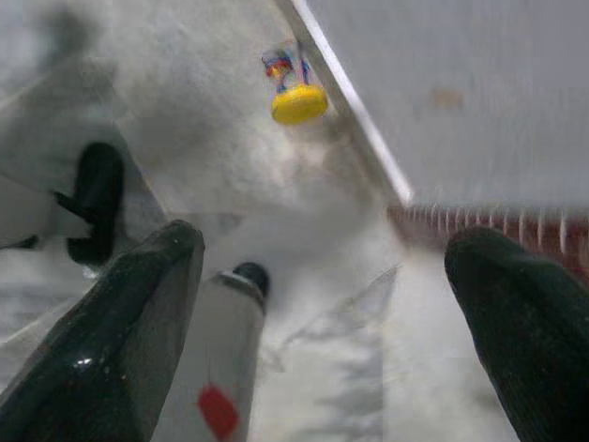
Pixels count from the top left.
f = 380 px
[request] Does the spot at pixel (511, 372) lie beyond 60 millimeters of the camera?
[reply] yes
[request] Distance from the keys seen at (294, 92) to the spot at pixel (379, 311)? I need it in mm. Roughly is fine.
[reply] approximately 370 millimeters
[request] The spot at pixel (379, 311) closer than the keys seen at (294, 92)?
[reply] no
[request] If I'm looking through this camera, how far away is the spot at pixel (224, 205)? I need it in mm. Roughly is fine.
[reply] approximately 623 millimeters
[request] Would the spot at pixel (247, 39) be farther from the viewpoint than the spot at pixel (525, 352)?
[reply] yes
